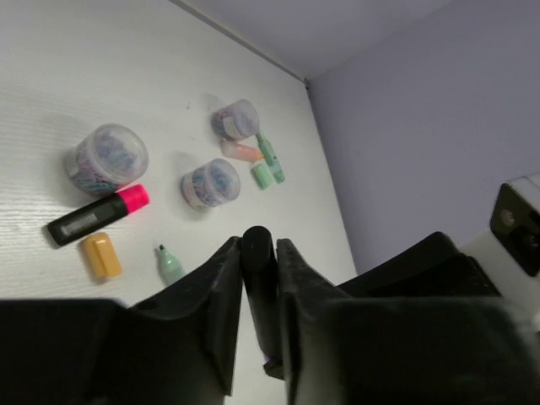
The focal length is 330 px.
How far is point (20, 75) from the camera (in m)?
0.31
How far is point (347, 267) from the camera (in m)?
0.78
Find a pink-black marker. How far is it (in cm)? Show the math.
Position in the image: (113, 207)
Edges: (52, 236), (146, 192)
Span in the image = sqrt((146 - 52)^2 + (236 - 192)^2) = 104 px
Real span: about 10.3 cm
Distance from the camera = focal length * real span / span in the image = 330 * 10.3 / 104 = 32.7 cm
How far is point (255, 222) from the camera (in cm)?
54.0
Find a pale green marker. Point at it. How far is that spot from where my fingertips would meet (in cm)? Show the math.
Where the fingertips would meet: at (259, 243), depth: about 14.9 cm
Pale green marker: at (171, 270), depth: about 37.4 cm
Ahead = object depth - fingertip depth = 37.4 - 14.9 = 22.5 cm
Right of the fingertips: about -10.9 cm
Down from the fingertips: about 5.5 cm
Total distance = sqrt(ahead^2 + right^2 + down^2) = sqrt(22.5^2 + (-10.9)^2 + 5.5^2) = 25.6 cm
